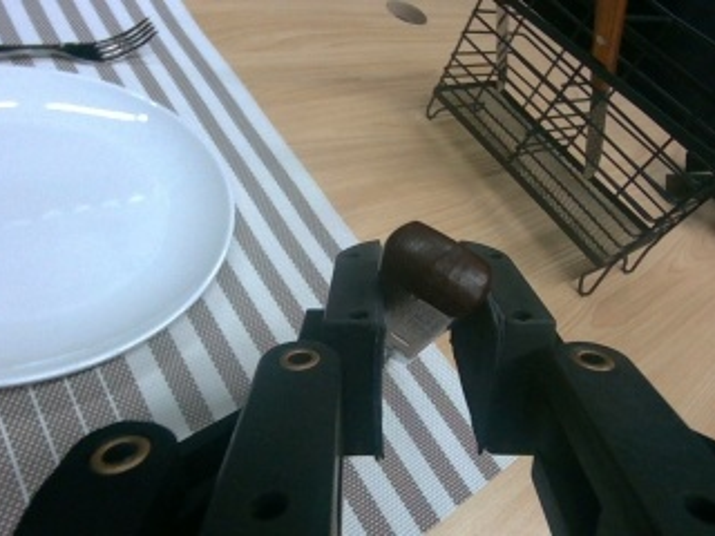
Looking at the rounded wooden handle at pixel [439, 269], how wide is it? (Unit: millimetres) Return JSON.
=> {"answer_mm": 11}
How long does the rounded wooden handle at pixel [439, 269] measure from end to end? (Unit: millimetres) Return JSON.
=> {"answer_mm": 19}
